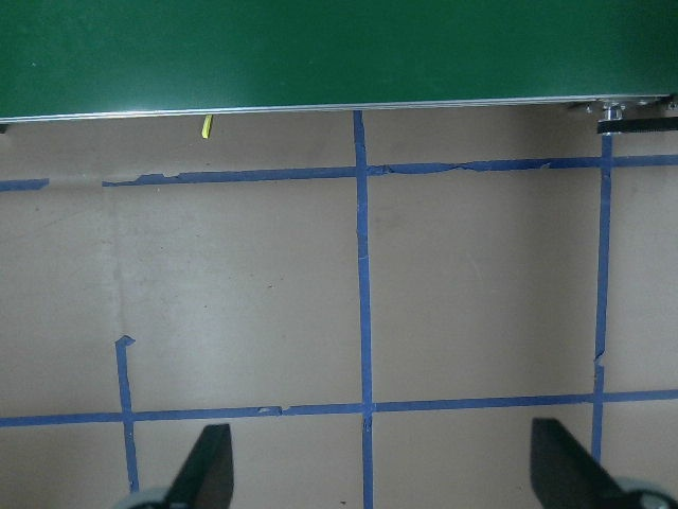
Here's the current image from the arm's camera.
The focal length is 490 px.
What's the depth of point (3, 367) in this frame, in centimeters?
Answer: Point (3, 367) sits about 49.7 centimeters away.
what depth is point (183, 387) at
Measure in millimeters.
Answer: It's about 502 millimeters away.
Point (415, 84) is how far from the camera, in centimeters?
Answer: Its depth is about 39.7 centimeters.
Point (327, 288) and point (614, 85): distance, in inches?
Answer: The distance is about 12.1 inches.
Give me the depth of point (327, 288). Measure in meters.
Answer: Approximately 0.491 meters.
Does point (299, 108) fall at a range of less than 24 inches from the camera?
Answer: Yes
